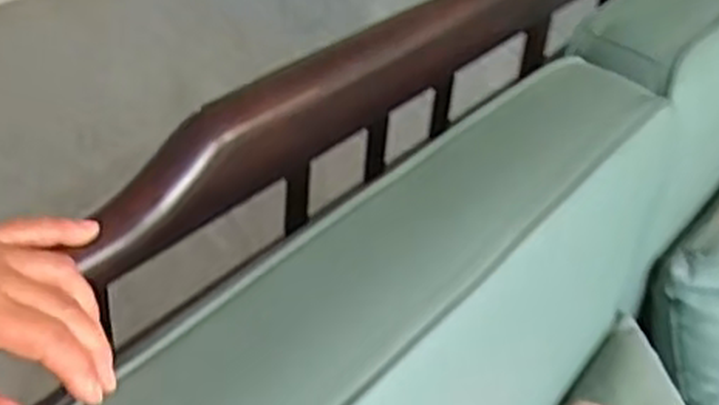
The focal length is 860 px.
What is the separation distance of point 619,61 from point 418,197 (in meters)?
0.363

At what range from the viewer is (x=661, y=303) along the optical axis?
3.218 ft

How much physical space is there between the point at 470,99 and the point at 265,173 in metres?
0.262

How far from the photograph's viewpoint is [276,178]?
57.3 centimetres

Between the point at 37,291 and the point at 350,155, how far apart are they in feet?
0.877

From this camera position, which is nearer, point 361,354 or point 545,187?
point 361,354

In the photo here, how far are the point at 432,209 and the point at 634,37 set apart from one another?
421 mm

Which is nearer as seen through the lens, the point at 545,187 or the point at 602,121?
the point at 545,187

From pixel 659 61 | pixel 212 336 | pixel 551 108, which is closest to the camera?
pixel 212 336

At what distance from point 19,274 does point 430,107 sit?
0.359 m

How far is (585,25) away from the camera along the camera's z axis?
868 mm

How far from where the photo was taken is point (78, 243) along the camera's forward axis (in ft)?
1.512

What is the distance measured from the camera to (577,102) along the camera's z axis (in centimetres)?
70.7

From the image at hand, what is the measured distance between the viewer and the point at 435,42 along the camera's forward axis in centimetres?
67.4

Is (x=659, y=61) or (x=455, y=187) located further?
(x=659, y=61)

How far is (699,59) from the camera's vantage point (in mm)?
867

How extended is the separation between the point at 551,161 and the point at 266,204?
20.9 centimetres

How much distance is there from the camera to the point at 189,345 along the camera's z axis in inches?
18.77

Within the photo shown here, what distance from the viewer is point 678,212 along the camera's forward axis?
1.009 m

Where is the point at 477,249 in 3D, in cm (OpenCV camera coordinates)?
(7.6, 3.0, 55.3)

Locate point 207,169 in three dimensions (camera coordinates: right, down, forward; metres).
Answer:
(-0.089, -0.020, 0.516)

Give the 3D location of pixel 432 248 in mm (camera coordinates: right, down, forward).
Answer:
(46, 29, 546)

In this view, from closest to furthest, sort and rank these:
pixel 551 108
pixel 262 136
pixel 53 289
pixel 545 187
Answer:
pixel 53 289
pixel 262 136
pixel 545 187
pixel 551 108
